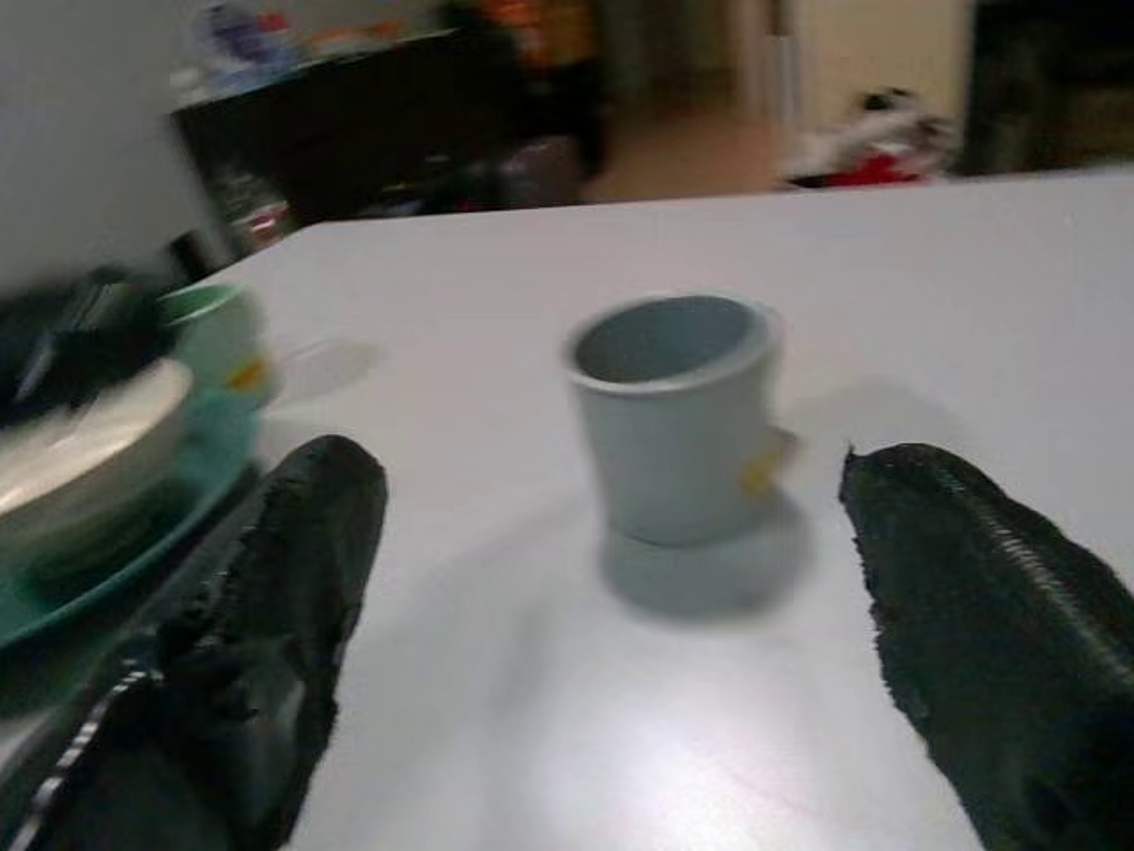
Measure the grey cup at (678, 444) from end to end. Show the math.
Actual span ~ 10.4 cm
Opposite edges: (671, 298), (684, 549)
Span in pixels = sqrt((684 - 671)**2 + (549 - 298)**2) = 251 px
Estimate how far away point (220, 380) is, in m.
0.46
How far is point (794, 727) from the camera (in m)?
0.22
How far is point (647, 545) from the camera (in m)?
0.30
